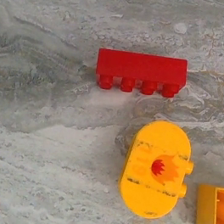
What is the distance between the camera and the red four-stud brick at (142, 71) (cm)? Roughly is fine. around 23 centimetres
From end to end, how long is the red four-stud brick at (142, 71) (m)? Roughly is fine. around 0.06 metres
